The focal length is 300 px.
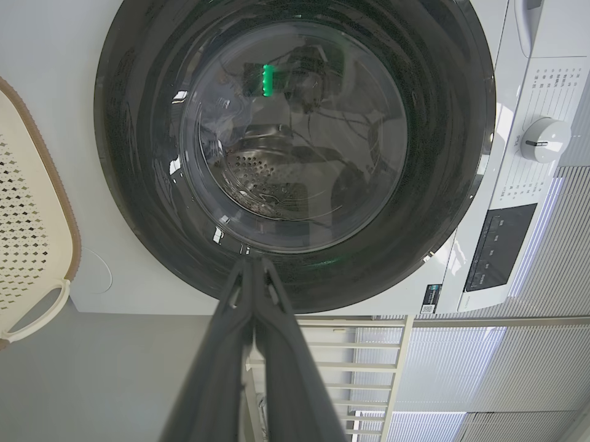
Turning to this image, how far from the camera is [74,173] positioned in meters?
0.384

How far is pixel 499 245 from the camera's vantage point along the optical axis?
43.3 centimetres

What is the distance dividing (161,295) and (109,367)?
12.56 inches

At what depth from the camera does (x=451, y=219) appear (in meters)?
0.366

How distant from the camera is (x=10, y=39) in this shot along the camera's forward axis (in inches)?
11.95

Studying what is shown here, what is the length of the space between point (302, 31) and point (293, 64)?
3.7cm

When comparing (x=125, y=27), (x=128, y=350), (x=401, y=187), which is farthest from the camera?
(x=128, y=350)

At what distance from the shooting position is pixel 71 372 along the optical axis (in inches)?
20.57

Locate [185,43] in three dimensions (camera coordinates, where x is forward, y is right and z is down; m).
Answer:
(0.298, -0.114, -0.187)

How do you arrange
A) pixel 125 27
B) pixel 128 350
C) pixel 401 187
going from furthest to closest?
1. pixel 128 350
2. pixel 401 187
3. pixel 125 27

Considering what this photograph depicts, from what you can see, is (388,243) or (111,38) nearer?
(111,38)

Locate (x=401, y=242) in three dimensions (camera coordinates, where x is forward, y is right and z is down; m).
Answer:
(0.392, 0.130, 0.027)

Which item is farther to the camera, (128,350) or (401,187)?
(128,350)

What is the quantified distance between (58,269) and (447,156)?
0.504 m

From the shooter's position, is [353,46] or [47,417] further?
[47,417]

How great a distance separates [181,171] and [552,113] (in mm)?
436

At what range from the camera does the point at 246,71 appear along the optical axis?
0.347 metres

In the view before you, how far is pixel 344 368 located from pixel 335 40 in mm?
1775

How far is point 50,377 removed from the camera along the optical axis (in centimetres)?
47.1

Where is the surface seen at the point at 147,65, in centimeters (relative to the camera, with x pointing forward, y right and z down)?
(29.7, -15.6, -16.5)

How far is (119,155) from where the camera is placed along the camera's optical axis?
13.27 inches

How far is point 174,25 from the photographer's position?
0.926ft

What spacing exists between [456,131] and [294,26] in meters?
0.202
